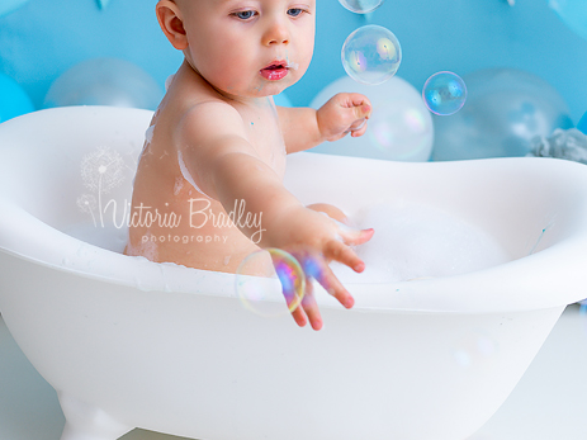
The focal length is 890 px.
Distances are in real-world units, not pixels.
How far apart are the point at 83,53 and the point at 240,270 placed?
2184 millimetres

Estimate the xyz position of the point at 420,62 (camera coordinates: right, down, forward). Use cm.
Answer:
(45, -56, 315)

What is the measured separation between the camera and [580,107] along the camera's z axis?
125 inches

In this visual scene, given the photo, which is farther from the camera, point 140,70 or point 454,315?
point 140,70

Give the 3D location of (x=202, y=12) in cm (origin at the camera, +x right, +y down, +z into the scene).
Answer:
(-14, -31, 131)

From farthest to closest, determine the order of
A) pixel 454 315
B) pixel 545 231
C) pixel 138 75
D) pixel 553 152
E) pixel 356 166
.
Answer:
pixel 138 75, pixel 553 152, pixel 356 166, pixel 545 231, pixel 454 315

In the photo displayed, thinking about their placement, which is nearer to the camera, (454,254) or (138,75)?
(454,254)

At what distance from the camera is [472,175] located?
5.83ft

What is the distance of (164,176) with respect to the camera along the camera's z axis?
1411 millimetres

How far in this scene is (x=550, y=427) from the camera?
5.59 ft

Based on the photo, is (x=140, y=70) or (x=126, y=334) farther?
(x=140, y=70)

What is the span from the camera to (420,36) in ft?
10.2

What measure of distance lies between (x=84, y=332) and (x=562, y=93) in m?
2.30

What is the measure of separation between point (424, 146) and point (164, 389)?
1.52 m

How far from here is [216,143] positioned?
3.95 ft

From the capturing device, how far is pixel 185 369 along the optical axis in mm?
1284

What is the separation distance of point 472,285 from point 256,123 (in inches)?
19.7

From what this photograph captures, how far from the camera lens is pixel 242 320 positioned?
1.21 meters

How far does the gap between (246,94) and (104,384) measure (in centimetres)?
50

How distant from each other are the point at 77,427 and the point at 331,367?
0.46 m

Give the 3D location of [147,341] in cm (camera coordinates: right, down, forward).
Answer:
(-21, 17, 127)

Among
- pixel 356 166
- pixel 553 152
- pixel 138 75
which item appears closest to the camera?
pixel 356 166

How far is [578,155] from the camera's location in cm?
223
